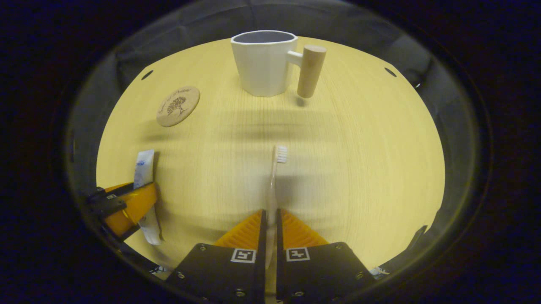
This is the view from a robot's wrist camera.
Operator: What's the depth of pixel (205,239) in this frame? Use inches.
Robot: 5.8 inches.
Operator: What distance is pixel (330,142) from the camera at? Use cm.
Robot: 16.5 centimetres.
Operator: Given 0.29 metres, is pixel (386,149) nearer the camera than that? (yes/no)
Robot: Yes.
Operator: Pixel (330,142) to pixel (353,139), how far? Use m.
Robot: 0.040 metres.
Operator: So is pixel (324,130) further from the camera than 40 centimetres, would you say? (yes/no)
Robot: No.
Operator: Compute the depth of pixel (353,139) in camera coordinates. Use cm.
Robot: 16.4 centimetres.
